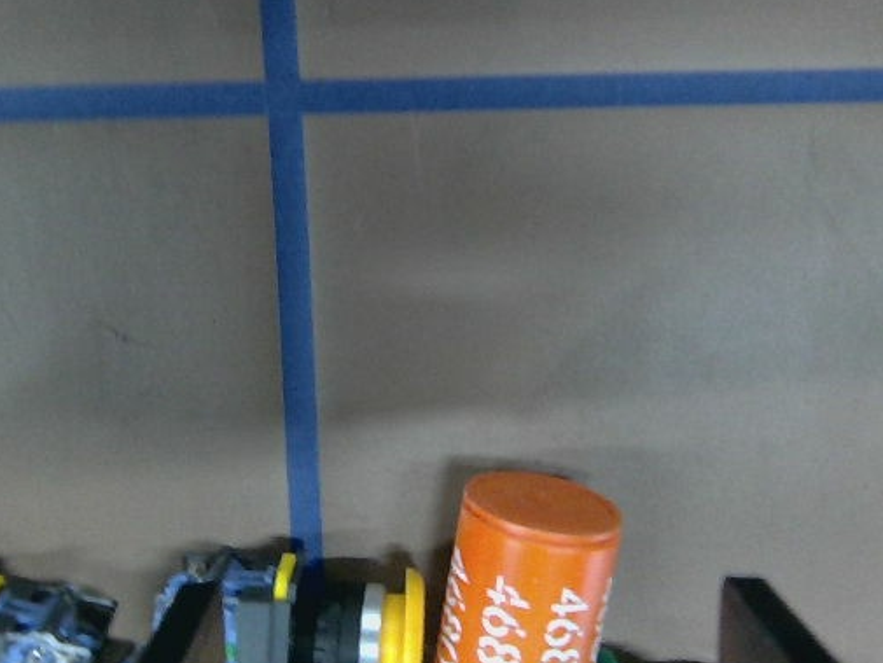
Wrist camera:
[request] Does the end effector need a leftward or rightward shift to align with the orange cylinder?
[reply] right
[request] Tell me whether the jaws would still fall short of the orange cylinder once pushed 2 cm along their axis.
[reply] Yes
